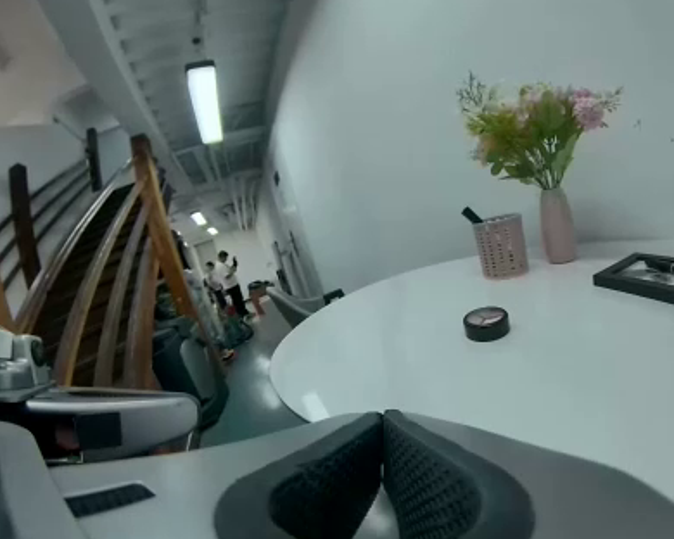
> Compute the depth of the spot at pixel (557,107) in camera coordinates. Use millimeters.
About 273 millimeters from the camera.
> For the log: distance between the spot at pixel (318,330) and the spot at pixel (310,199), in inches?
approx 75.2 inches
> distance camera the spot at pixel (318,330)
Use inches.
18.4 inches or so.
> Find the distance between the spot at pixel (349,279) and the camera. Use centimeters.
Approximately 192.5 centimeters.
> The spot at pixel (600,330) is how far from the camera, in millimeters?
171 millimeters.
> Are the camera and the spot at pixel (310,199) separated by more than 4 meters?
no
